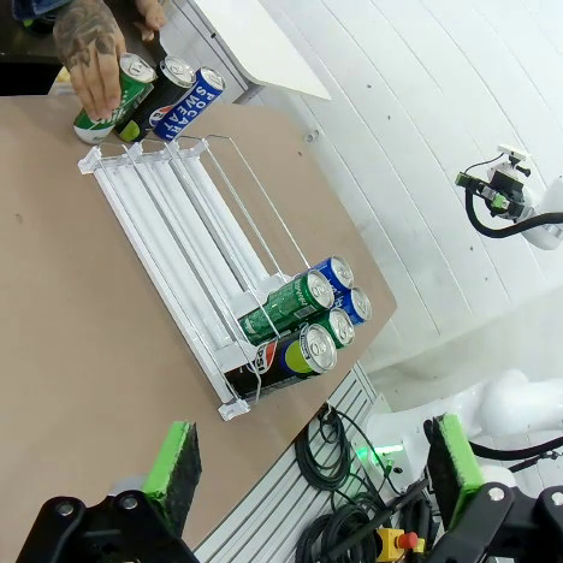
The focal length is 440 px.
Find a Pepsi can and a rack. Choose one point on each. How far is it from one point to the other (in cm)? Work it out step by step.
Pepsi can: pixel (355, 303), depth ~ 57.8 cm
Rack: pixel (208, 273), depth ~ 59.3 cm
Gap in the image plane ~ 20.3 cm
Depth gap = 59.3 - 57.8 = 1.5 cm
Total distance = sqrt(gap in the image plane**2 + depth gap**2) = sqrt(20.3**2 + 1.5**2) = 20.4 cm
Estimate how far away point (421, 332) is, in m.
2.027
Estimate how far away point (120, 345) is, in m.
0.461
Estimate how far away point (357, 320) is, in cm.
57.7
